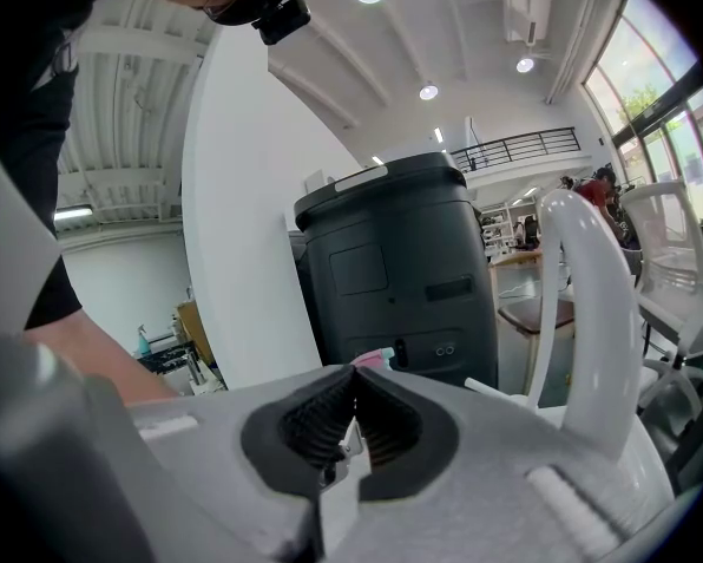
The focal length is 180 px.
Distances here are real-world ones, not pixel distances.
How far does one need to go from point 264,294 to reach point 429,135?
256.91 inches

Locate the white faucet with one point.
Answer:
[583, 323]

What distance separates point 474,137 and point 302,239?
21.514ft

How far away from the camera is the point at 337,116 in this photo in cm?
410.6

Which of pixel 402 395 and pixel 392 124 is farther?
pixel 392 124

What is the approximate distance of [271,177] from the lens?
1.508 ft

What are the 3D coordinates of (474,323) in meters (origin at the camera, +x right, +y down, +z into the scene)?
(0.314, 0.109, 0.398)

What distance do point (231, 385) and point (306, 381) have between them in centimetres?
43.0

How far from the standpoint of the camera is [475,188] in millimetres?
3987

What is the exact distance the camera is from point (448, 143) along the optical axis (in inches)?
172.54

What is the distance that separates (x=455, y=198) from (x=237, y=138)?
606mm

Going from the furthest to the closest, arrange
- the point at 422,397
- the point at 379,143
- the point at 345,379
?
the point at 379,143 > the point at 345,379 > the point at 422,397

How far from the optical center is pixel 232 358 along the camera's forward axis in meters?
0.327

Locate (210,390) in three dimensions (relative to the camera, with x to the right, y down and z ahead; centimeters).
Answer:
(-50.1, 38.8, 48.0)

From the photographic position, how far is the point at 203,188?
0.992 feet

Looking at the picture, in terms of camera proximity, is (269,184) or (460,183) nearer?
(460,183)

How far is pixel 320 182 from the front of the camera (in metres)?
1.753

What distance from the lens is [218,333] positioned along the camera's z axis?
316 millimetres
